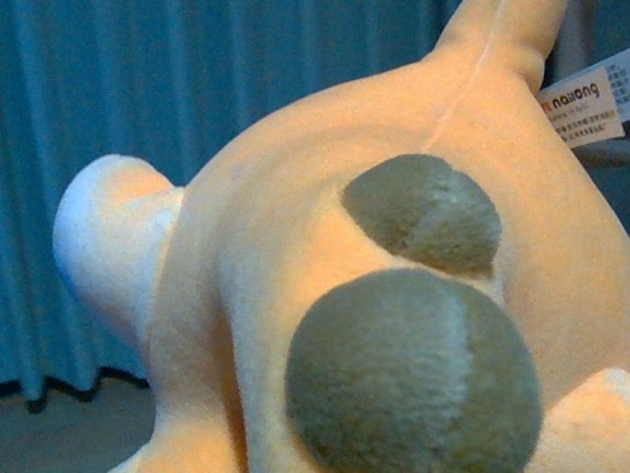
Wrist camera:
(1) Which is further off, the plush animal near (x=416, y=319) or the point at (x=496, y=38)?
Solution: point at (x=496, y=38)
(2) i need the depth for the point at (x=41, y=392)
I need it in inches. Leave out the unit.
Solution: 49.4
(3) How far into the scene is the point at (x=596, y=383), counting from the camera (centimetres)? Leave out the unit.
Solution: 12.9
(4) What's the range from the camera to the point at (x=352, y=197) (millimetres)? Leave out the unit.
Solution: 81
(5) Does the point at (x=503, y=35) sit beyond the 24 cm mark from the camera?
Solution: No
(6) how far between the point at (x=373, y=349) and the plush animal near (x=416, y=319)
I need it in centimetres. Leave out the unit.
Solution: 0.6
